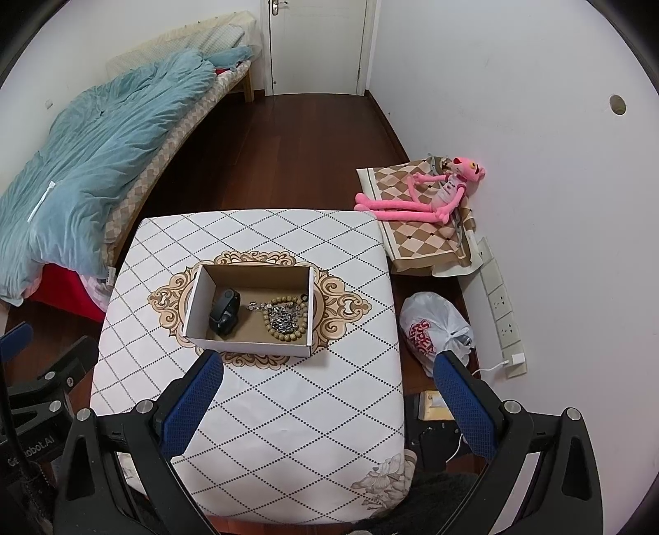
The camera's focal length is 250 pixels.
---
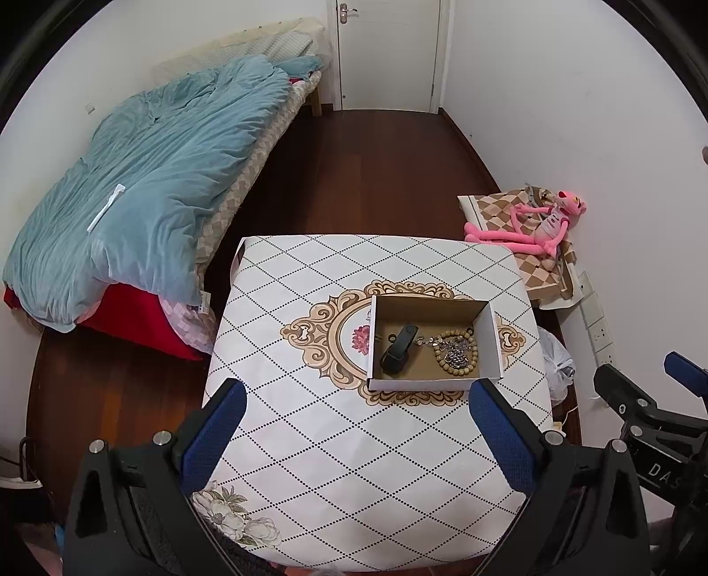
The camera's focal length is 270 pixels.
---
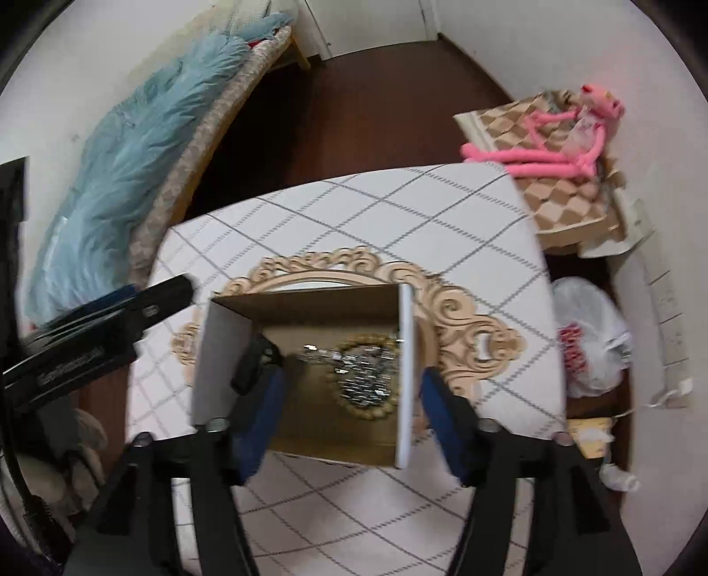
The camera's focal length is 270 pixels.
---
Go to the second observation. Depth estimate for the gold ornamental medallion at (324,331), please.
43.6 cm
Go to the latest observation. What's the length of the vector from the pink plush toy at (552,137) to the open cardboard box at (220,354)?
87.8 cm
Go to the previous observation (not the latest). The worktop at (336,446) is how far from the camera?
34.1 cm
